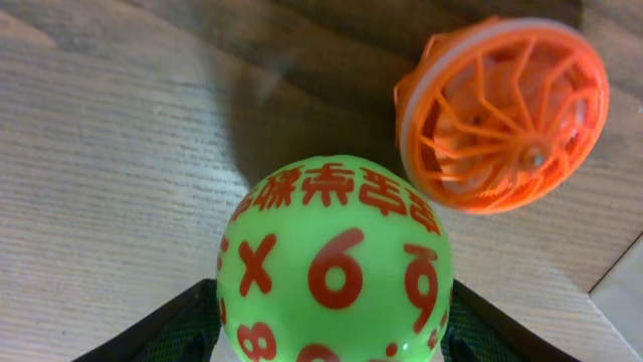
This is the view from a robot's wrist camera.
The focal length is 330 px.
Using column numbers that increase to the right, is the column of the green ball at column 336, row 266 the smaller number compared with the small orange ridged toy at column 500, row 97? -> yes
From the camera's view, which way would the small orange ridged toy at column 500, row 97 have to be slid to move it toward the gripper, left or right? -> left
